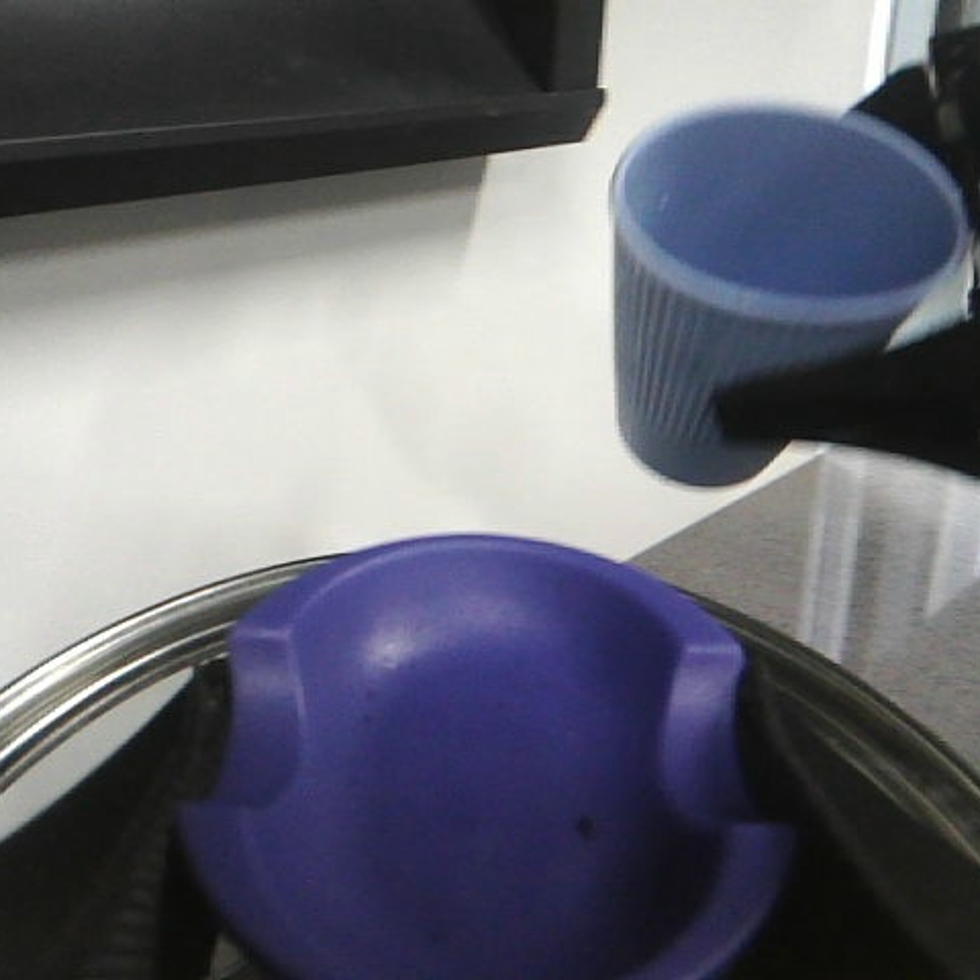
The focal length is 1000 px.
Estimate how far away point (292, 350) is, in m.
0.454
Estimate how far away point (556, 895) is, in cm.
10.8
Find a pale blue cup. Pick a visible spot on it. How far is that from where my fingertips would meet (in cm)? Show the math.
Where the fingertips would meet: at (479, 735), depth ~ 11.6 cm
Pale blue cup: at (782, 233), depth ~ 29.9 cm
Ahead = object depth - fingertip depth = 29.9 - 11.6 = 18.3 cm
Right of the fingertips ~ 8.9 cm
Down from the fingertips ~ -9.7 cm
Distance = sqrt(ahead**2 + right**2 + down**2) = sqrt(18.3**2 + 8.9**2 + (-9.7)**2) = 22.5 cm
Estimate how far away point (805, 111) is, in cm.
28.0
